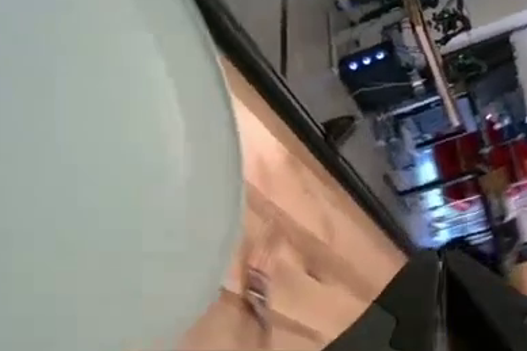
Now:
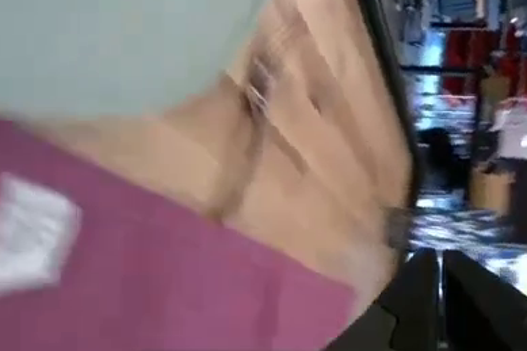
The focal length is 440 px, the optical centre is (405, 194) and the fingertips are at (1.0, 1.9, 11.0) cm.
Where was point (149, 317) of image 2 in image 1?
out of view
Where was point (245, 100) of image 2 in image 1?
[247, 303]
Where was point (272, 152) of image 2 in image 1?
[282, 337]
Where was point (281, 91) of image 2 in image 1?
[277, 280]
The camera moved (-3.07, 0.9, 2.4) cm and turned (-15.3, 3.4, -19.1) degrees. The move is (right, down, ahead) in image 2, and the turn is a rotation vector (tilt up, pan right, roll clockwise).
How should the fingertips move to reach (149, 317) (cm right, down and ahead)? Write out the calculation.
In image 1: out of view, so can't triangulate
Depth ≈ 18.8 cm
Right of the camera ≈ -11.1 cm
Down from the camera ≈ 5.3 cm
From the fingertips = (right, down, depth) - fingertips = (-11.1, 5.3, 18.8) - (1.0, 1.9, 11.0) = (-12.1, 3.4, 7.8) cm
Between the fingers? no
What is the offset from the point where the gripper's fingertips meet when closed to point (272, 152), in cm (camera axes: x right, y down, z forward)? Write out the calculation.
In image 1: (282, 337)
Lens distortion: small
Corrected for the turn = (282, 337) rotated by (15.3, -3.4, 19.1) degrees = (238, 168)
Disparity in x = 238 - 272 = -34 px
Pixels from centre = 238 - 405 = -167 px
Depth = (focal length × move right - pixels from centre × move ahead) / disparity = (440 × (-3.07) - (-167) × 2.4) / (-34) = (-1350.8 - (-400.8)) / (-34) = -950 / (-34) = 27.9 cm
Right of the camera = (x - centre x) × depth / focal length = (272 - 405) × 27.9 / 440 = -8.4 cm
Down from the camera = (y - centre y) × depth / focal length = (152 - 194) × 27.9 / 440 = -2.7 cm
From the fingertips = (right, down, depth) - fingertips = (-8.4, -2.7, 27.9) - (1.0, 1.9, 11.0) = (-9.4, -4.6, 16.9) cm
Between the fingers? no
